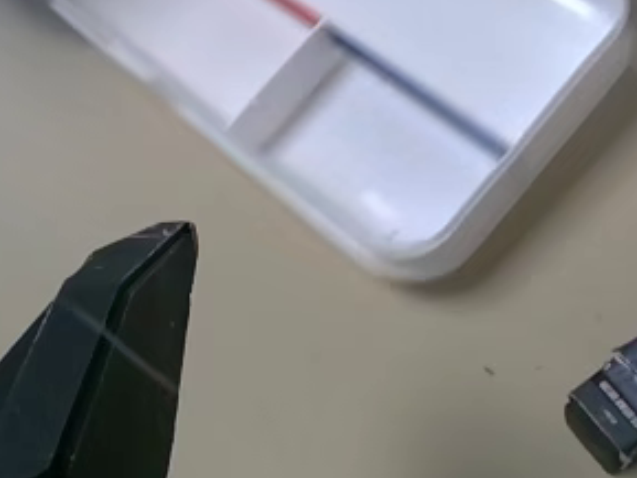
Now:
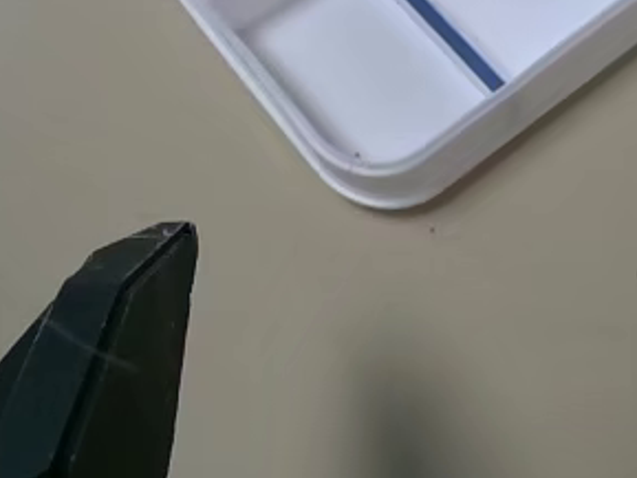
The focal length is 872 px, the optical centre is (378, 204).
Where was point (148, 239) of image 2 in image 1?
on the gripper
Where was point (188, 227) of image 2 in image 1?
on the gripper
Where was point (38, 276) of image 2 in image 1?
out of view
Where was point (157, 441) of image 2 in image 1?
on the gripper
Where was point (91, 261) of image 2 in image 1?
on the gripper
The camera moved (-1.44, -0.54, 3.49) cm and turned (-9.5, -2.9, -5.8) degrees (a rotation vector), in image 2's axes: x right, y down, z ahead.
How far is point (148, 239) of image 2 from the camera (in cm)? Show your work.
Match in image 1: it moves with the camera, so can't triangulate
Depth ≈ 11.1 cm
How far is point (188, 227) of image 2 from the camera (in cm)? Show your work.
Match in image 1: it moves with the camera, so can't triangulate
Depth ≈ 11.7 cm
